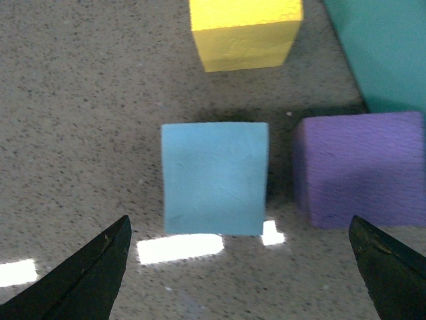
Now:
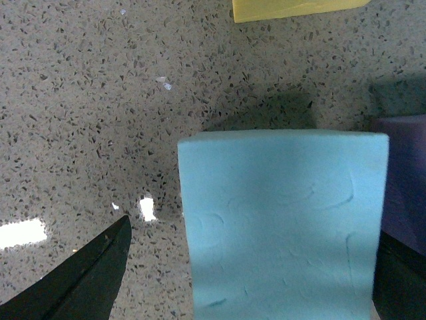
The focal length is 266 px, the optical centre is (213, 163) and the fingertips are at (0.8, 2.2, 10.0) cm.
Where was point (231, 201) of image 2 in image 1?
[188, 156]
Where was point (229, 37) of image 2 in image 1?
[202, 80]
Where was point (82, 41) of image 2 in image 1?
[113, 80]
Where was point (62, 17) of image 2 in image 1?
[103, 66]
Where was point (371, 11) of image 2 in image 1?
[286, 68]
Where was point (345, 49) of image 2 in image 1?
[272, 89]
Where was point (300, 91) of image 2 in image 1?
[245, 113]
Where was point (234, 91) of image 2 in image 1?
[204, 112]
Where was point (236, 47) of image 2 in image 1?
[206, 86]
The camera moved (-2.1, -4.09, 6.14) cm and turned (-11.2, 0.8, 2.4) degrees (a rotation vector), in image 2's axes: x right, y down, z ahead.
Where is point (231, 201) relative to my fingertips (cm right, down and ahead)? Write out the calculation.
Same point in image 1: (188, 156)
Lens distortion: small
Without the rotation = (188, 156) rotated by (11.2, -0.8, -2.4) degrees = (182, 104)
Shift in y = 104 - 201 = -97 px
Pixels from centre = 104 - 163 = -59 px
Depth = (focal length * move down - pixels from centre * move ahead) / shift = (266 * (-4.09) - (-59) * 6.14) / (-97) = (-1087.94 - (-362.26)) / (-97) = -725.68 / (-97) = 7.5 cm
Right of the camera = (x - centre x) * depth / focal length = (231 - 213) * 7.5 / 266 = 0.5 cm
Down from the camera = (y - centre y) * depth / focal length = (201 - 163) * 7.5 / 266 = 1.1 cm
From the fingertips = (right, down, depth) - fingertips = (0.5, 1.1, 7.5) - (0.8, 2.2, 10.0) = (-0.3, -1.1, -2.5) cm
Would the fingertips close on that exact spot? no
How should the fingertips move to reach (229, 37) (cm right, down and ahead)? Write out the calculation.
Same point in image 1: (202, 80)
Lens distortion: small
Without the rotation = (202, 80) rotated by (11.2, -0.8, -2.4) degrees = (192, 19)
Shift in x = 192 - 229 = -37 px
Pixels from centre = 192 - 213 = -21 px
Depth = (focal length * move right - pixels from centre * move ahead) / shift = (266 * (-2.1) - (-21) * 6.14) / (-37) = (-558.6 - (-128.94)) / (-37) = -429.66 / (-37) = 11.6 cm
Right of the camera = (x - centre x) * depth / focal length = (229 - 213) * 11.6 / 266 = 0.7 cm
Down from the camera = (y - centre y) * depth / focal length = (37 - 163) * 11.6 / 266 = -5.5 cm
From the fingertips = (right, down, depth) - fingertips = (0.7, -5.5, 11.6) - (0.8, 2.2, 10.0) = (-0.1, -7.7, 1.6) cm
Would the fingertips close on that exact spot? no
